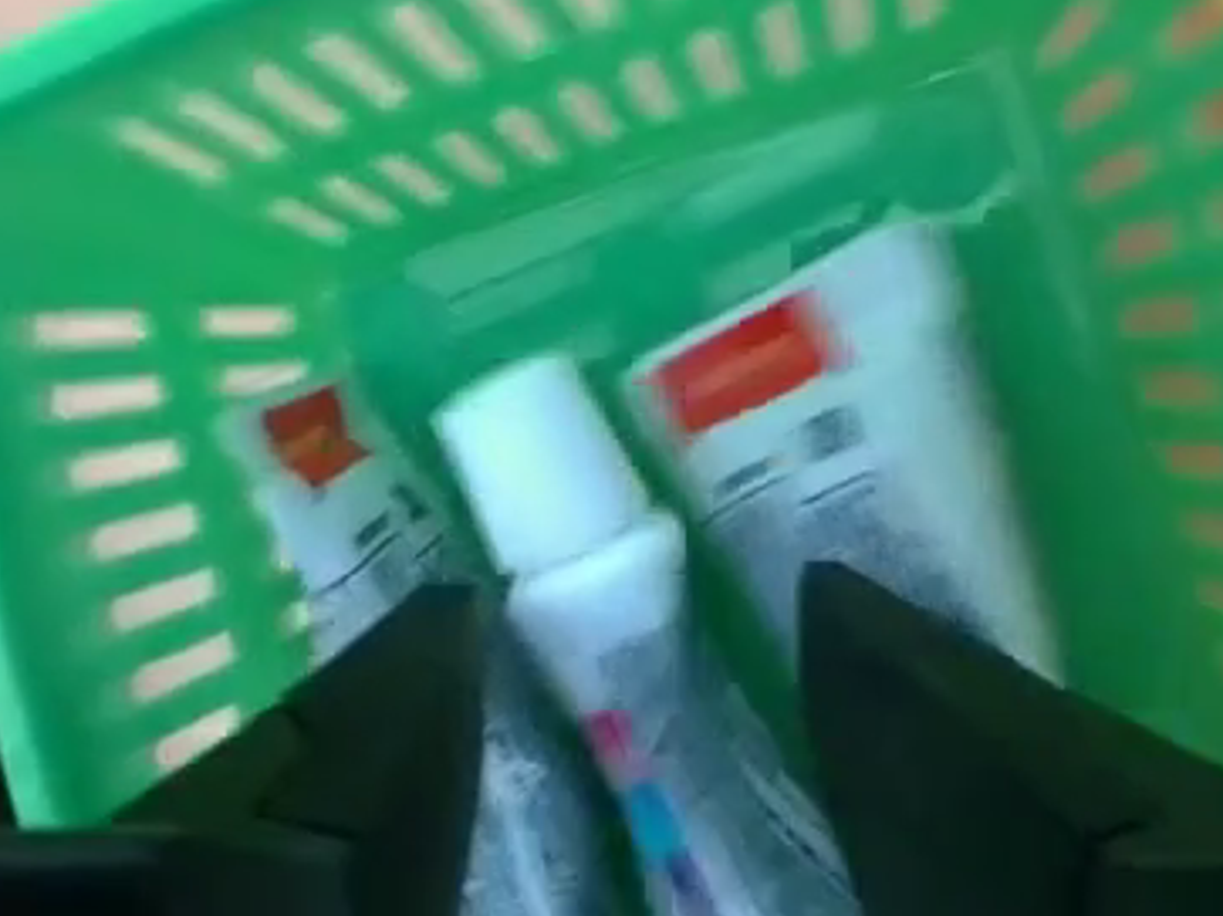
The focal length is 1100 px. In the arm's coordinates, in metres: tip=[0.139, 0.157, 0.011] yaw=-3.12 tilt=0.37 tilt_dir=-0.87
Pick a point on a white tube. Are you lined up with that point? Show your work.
White tube: at (592, 586)
Spot straight below the gripper: (644, 587)
Offset right in the image ≈ -0.005 m
Offset up in the image ≈ 0.000 m
Image right, in the arm's axes = (cos(yaw), sin(yaw)) = (cos(-3.12), sin(-3.12)) = (-1.000, -0.022)
Image up, in the arm's axes = (-sin(yaw), cos(yaw)) = (0.022, -1.000)
Move = offset right × image right + offset up × image up = -0.005 × (-1.000, -0.022) + 0.000 × (0.022, -1.000) = (0.005, 0.000) m
New position = tip + move = (0.139, 0.157) + (0.005, 0.000) = (0.144, 0.157) m
Distance to move = √(0.005² + 0.000²) = 0.005 m
Lined up (within 0.02 m)? 0.005 < 0.02, so yes
